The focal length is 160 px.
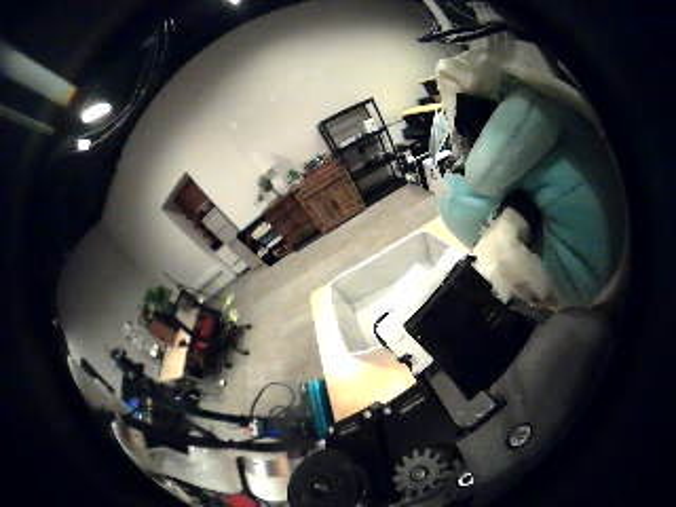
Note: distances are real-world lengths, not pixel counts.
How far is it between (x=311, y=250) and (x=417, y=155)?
86.26 inches

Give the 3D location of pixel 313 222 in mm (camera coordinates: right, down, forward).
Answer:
(-373, -438, 2587)

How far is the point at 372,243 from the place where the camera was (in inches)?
75.94

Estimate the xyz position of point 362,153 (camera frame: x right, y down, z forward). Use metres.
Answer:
(0.414, -1.554, 2.318)

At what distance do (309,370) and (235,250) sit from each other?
2.55 m

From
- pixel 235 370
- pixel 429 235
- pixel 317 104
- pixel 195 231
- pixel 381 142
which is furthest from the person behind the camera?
pixel 195 231

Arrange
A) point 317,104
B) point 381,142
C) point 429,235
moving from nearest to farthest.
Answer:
point 429,235 < point 317,104 < point 381,142

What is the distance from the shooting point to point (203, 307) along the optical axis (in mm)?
1592

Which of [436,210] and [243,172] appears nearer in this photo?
[436,210]

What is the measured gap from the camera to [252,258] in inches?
116.66

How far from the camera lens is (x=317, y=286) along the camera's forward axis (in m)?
1.91

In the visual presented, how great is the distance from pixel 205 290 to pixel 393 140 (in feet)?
17.09

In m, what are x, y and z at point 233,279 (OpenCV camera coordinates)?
(-2.377, 0.701, 3.262)

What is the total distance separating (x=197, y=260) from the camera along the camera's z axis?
2.72m

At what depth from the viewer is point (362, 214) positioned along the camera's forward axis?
98.41 inches

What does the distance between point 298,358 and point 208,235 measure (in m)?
2.98

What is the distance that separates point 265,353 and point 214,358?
118.9 cm

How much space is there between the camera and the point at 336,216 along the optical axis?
8.183 ft

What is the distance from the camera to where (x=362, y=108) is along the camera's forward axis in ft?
6.54

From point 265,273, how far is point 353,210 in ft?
6.37

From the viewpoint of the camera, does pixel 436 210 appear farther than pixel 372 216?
No

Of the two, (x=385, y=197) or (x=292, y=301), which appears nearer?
(x=292, y=301)

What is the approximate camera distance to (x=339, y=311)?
0.43m
